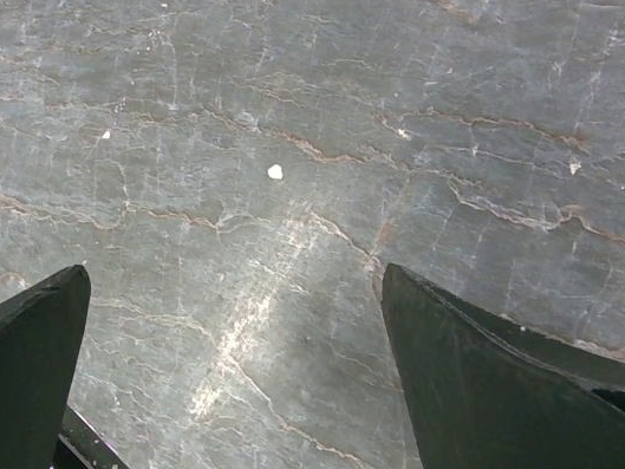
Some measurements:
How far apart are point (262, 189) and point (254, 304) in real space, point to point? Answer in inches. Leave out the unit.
2.0
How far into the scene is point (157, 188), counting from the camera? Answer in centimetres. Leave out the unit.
23.9
